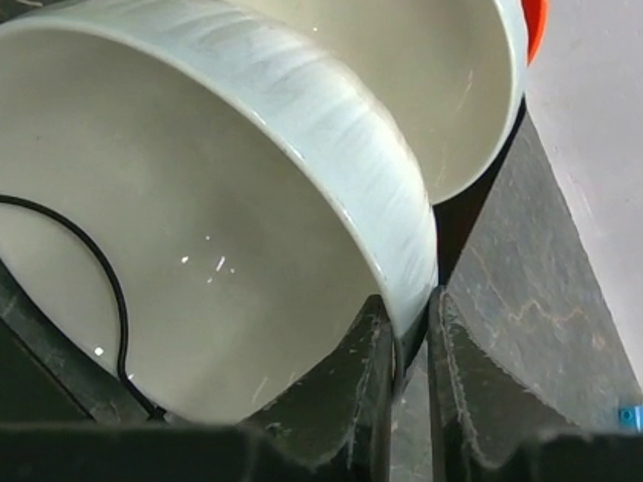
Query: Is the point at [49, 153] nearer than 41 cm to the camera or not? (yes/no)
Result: Yes
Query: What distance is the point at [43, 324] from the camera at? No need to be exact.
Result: 20 cm
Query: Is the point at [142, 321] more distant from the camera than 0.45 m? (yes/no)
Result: No
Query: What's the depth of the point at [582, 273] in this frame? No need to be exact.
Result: 58 cm
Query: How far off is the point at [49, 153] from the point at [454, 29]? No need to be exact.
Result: 12 cm
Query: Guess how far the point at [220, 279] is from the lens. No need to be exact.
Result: 20 cm
